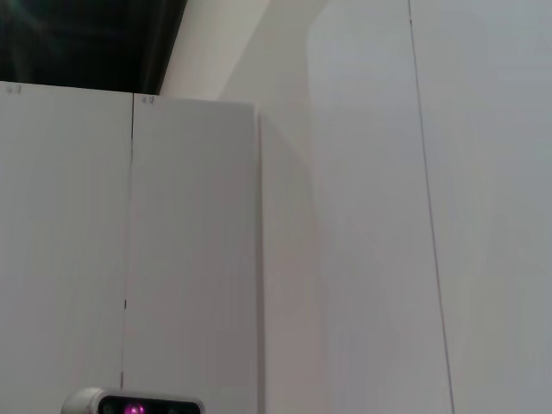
What is the distance between the camera and the spot at pixel (177,192)?
[A] 0.46m [B] 2.74m [C] 1.51m [D] 0.83m
[C]

does the camera sit more than 1.2m from the spot at pixel (505,199)
[A] No [B] Yes
[A]

Camera-to-spot at pixel (522,90) range?
[A] 0.17m [B] 0.59m [C] 0.39m [D] 0.26m
[B]

Find the depth of the spot at pixel (216,355).
[A] 0.48m [B] 2.40m [C] 0.82m [D] 1.40m
[D]

